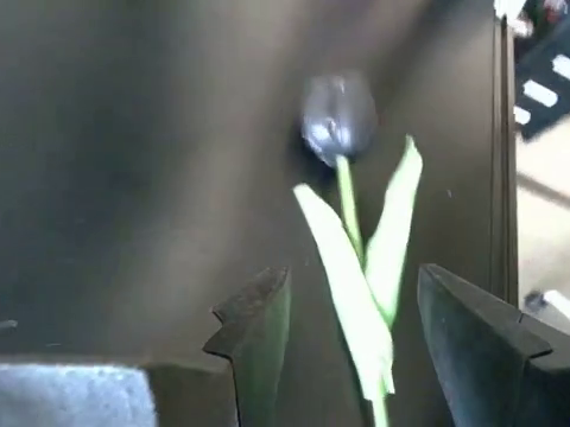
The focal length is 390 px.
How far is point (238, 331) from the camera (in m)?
0.07
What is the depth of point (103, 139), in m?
0.16
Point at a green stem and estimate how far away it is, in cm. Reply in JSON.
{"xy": [341, 161], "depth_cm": 18.0}
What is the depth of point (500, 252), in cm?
21.7
